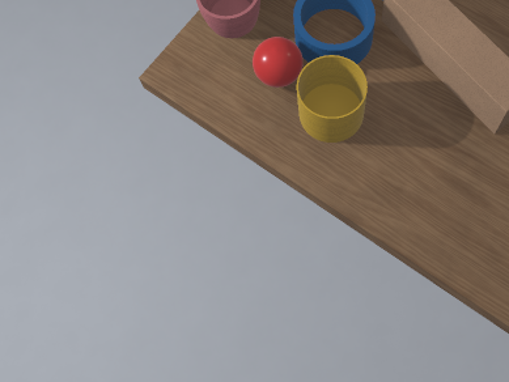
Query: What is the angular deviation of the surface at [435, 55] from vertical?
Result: 0 deg
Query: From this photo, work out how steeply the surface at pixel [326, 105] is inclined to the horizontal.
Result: 0 deg
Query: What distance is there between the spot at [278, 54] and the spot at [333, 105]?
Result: 0.088 meters
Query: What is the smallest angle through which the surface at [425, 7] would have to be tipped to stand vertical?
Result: 90 deg
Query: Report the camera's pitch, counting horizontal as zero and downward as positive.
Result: 71 deg
